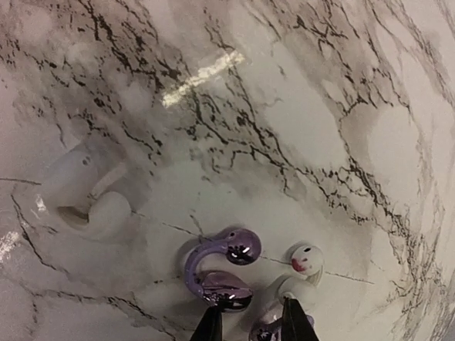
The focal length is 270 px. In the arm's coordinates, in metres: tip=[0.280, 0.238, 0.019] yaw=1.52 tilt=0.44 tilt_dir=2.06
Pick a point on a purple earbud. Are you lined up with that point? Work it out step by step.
Purple earbud: at (264, 333)
Where the gripper would land: (243, 317)
Gap right in the picture ~ 0.011 m
Gap up in the picture ~ -0.014 m
Picture right, in the arm's axes = (cos(yaw), sin(yaw)) = (cos(1.52), sin(1.52)) = (0.051, 0.999)
Picture up, in the arm's axes = (-sin(yaw), cos(yaw)) = (-0.999, 0.051)
Move = gap right * picture right + gap up * picture up = 0.011 * (0.051, 0.999) + (-0.014) * (-0.999, 0.051) = (0.015, 0.010) m
Target = tip + move = (0.280, 0.238) + (0.015, 0.010) = (0.295, 0.248) m
Distance to move = sqrt(0.015**2 + 0.010**2) = 0.018 m
Lined up (within 0.02 m)? 0.018 < 0.02, so yes
